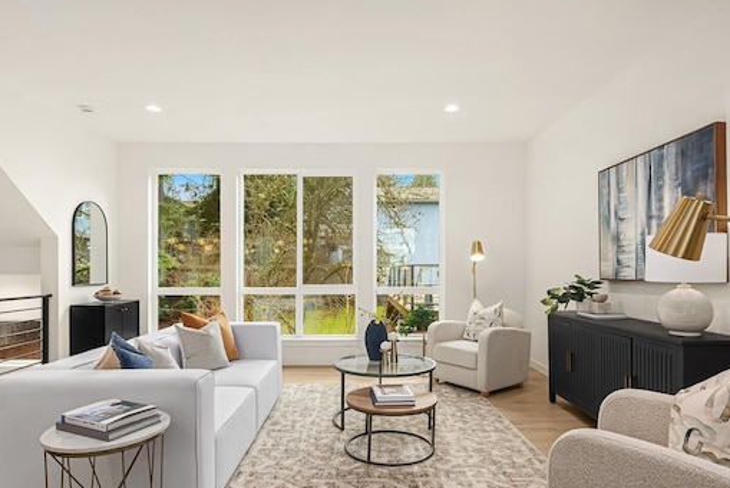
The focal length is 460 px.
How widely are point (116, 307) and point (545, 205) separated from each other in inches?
183

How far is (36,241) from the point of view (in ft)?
14.9

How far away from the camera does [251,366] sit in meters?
3.49

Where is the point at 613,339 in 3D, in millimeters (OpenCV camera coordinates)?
(1616, 624, 2984)

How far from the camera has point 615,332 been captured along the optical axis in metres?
2.95

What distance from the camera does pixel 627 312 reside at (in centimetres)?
350

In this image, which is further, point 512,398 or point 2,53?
point 512,398

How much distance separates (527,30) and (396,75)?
100 centimetres

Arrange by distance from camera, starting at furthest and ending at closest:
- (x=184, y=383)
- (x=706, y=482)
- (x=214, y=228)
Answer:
(x=214, y=228) > (x=184, y=383) > (x=706, y=482)

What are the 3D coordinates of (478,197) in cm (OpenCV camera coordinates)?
(137, -55, 560)

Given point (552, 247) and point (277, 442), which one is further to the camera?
point (552, 247)

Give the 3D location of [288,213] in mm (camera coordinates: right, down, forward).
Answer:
(-931, -370, 5663)

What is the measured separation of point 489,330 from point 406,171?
2385mm

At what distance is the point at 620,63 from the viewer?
3412 mm

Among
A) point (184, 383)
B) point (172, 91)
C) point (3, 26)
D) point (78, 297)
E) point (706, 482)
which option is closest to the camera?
point (706, 482)

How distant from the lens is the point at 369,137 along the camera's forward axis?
530cm

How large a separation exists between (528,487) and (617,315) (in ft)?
5.43

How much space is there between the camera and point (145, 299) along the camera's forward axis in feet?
17.8

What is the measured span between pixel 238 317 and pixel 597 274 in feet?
12.7

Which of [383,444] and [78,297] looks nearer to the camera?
[383,444]

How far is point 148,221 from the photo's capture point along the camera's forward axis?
5.51 m

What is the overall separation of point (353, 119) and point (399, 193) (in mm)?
1344

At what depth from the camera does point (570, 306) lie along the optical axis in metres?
4.43
